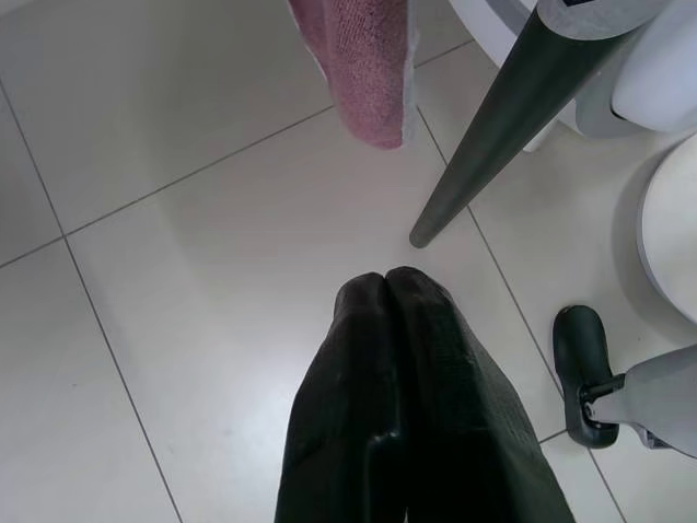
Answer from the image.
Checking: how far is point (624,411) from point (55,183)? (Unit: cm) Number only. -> 86.4
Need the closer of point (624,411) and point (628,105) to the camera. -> point (628,105)
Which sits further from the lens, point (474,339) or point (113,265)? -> point (113,265)
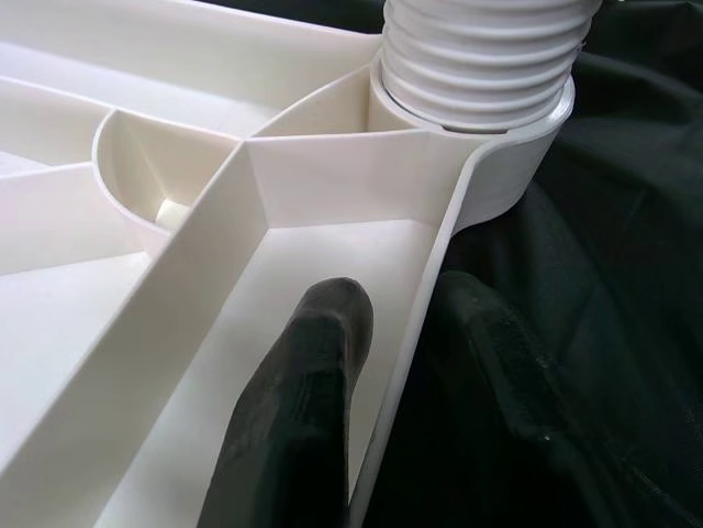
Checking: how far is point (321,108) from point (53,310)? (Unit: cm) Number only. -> 10.5
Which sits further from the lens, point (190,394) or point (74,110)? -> point (74,110)
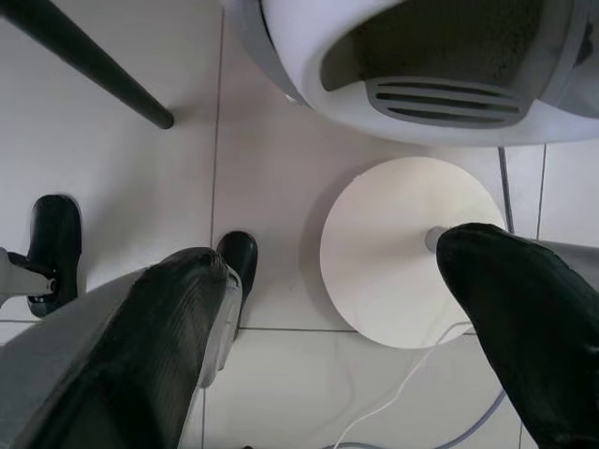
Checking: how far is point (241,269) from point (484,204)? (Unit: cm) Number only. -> 42.4
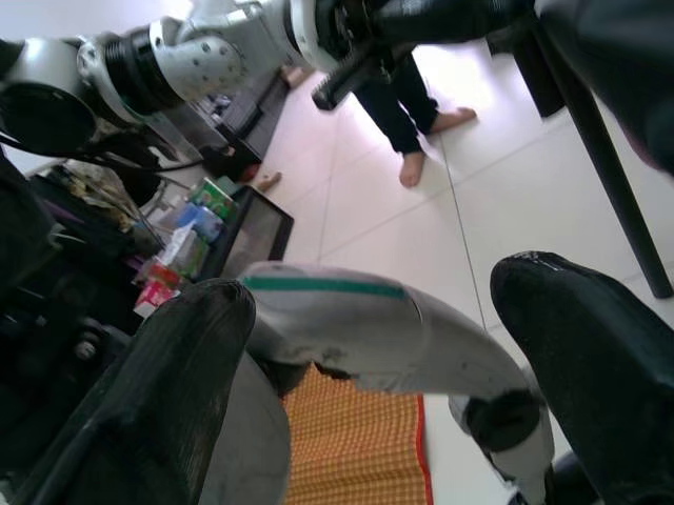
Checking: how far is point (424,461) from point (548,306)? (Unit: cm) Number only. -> 88.5
